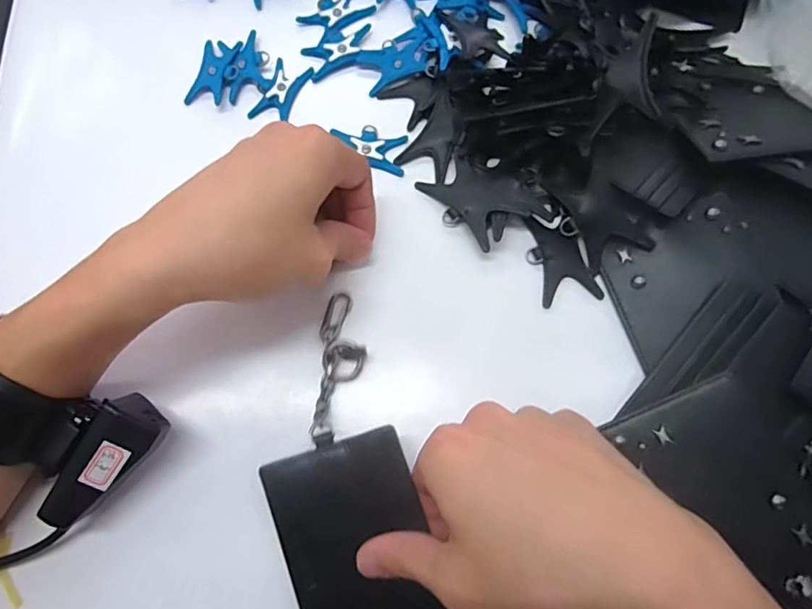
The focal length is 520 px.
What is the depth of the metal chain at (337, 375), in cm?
29.9
